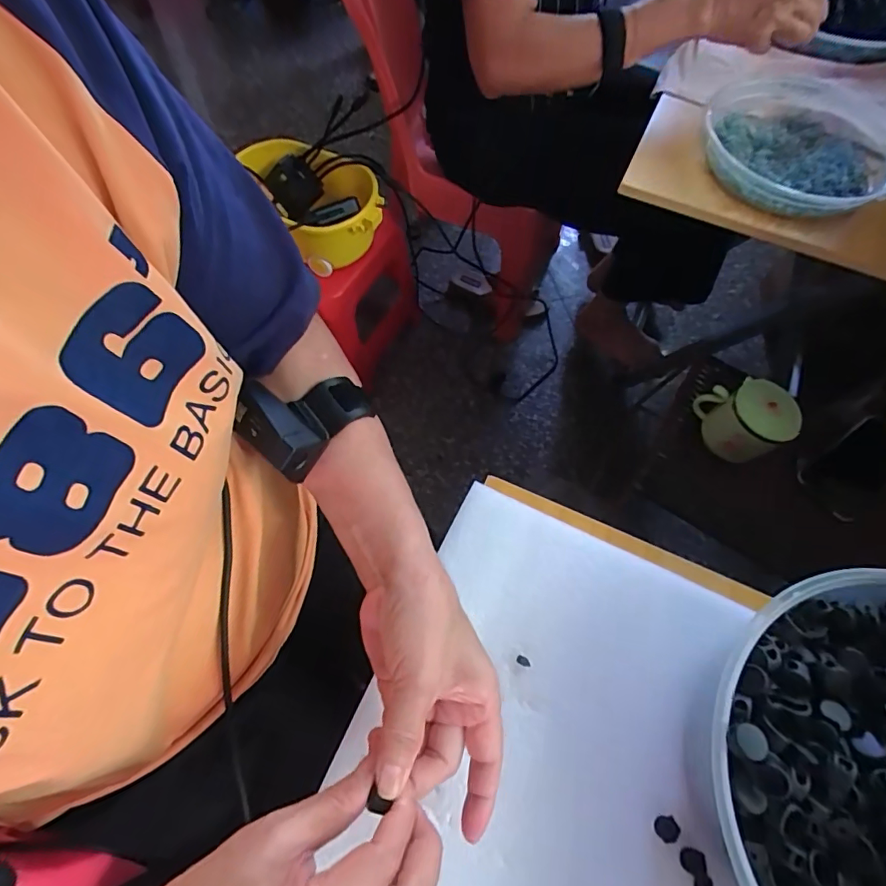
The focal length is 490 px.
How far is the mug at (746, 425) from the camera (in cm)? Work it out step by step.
Endpoints: (701, 436), (798, 405)
True size ≈ 13.4 cm
Size in pixels = √((798 − 701)² + (436 − 405)²) = 102 px
Depth = focal length × true size ÷ size in pixels = 490 × 13.4 ÷ 102 = 64.4 cm
